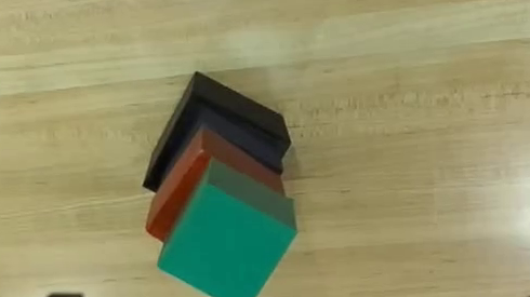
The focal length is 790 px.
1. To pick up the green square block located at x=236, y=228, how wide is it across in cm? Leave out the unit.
5.2
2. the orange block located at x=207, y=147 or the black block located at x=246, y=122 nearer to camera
orange block
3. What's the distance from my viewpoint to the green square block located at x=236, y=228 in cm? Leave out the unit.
37.5
